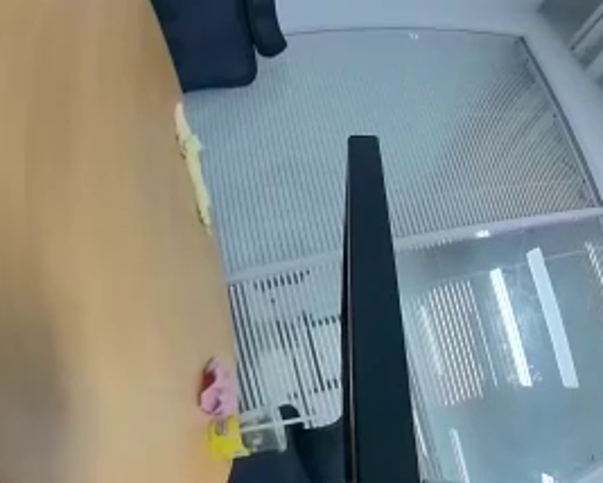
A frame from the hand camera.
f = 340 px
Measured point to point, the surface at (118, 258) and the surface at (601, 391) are 1.69 m apart.
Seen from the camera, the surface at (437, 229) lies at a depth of 1.21 m.
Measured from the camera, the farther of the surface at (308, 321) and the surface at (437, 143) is the surface at (437, 143).
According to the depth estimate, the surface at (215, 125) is 1.34 m from the camera.
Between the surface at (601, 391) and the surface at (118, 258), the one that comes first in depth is the surface at (118, 258).
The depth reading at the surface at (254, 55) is 1.33 m.
